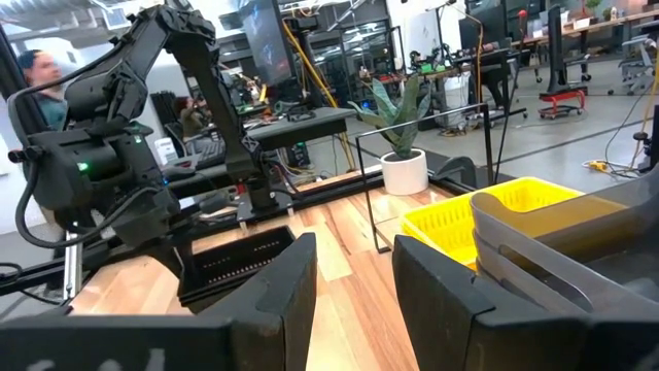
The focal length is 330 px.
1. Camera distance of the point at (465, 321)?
0.06m.
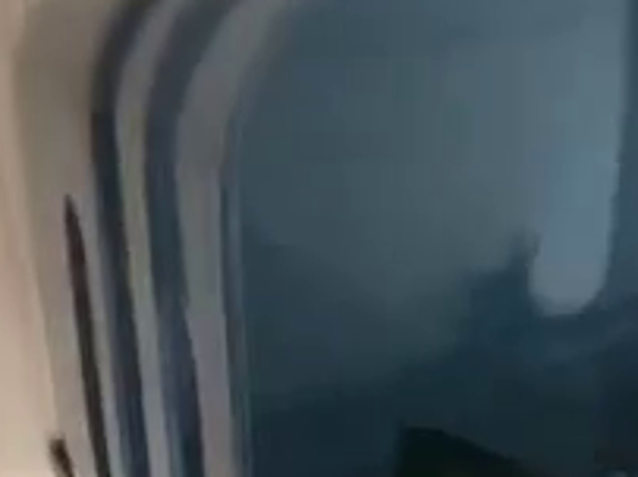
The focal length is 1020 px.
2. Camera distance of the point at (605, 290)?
0.19m.
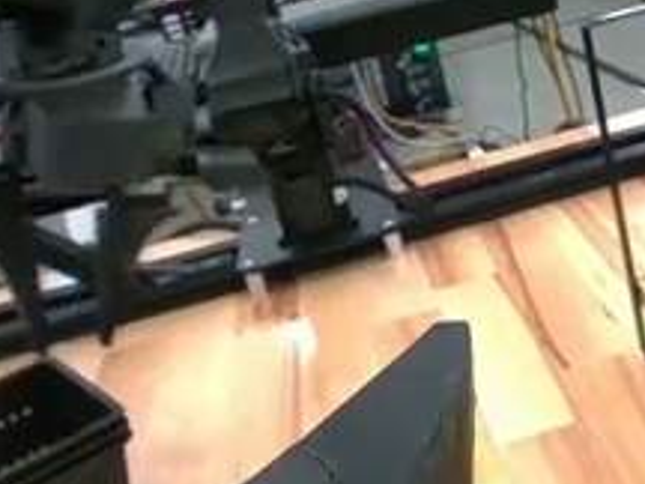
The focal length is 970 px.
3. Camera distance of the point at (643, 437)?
0.43m.
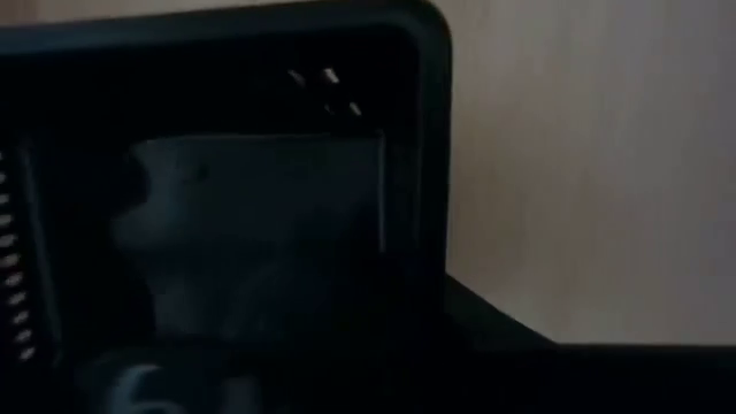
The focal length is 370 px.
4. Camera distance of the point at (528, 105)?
0.14m.
